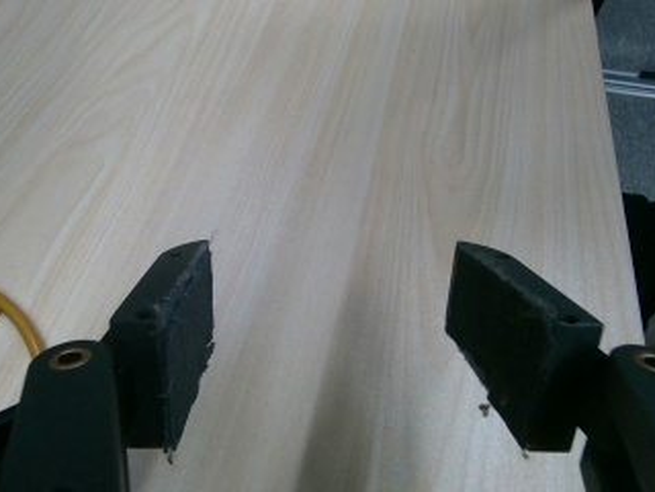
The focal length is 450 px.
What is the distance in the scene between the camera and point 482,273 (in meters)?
0.10

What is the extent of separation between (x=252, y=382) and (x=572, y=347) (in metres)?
0.11

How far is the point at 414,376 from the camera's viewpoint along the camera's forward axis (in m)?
0.16

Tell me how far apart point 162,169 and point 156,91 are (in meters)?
0.06

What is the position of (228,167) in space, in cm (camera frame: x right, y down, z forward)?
(-4.7, -3.7, 20.5)

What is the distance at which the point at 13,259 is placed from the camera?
175 millimetres

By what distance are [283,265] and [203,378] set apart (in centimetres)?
5.3

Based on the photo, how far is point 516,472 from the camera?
14.2 centimetres

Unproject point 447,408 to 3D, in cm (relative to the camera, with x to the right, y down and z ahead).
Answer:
(4.0, 5.4, 15.2)

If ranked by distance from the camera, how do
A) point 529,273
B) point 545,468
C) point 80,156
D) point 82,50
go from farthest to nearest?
point 82,50, point 80,156, point 545,468, point 529,273

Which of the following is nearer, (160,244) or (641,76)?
(160,244)

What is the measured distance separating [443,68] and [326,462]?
20.6 cm

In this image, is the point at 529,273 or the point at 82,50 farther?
the point at 82,50

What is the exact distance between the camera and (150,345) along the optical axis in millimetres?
70

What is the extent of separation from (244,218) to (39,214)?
9.2 cm

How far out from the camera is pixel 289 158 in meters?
0.21

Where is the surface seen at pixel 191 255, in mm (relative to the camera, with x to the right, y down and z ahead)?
(-29, 2, 93)

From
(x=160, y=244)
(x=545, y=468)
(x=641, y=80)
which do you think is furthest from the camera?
(x=641, y=80)

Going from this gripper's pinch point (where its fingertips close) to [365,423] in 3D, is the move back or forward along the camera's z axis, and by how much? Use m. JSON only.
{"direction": "forward", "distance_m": 0.034}

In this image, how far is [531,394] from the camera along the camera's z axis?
79 millimetres

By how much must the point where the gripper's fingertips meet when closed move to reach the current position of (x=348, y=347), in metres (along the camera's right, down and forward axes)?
(0.007, 0.029, 0.048)

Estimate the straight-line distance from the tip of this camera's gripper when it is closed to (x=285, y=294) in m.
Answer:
0.06

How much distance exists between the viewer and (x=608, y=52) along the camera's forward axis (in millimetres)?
1338

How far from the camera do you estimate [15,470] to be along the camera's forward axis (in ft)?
0.15

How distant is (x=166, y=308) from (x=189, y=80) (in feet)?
0.65

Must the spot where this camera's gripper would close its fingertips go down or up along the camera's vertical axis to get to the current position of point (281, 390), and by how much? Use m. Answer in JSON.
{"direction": "down", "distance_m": 0.042}

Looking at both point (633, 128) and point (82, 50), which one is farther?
point (633, 128)
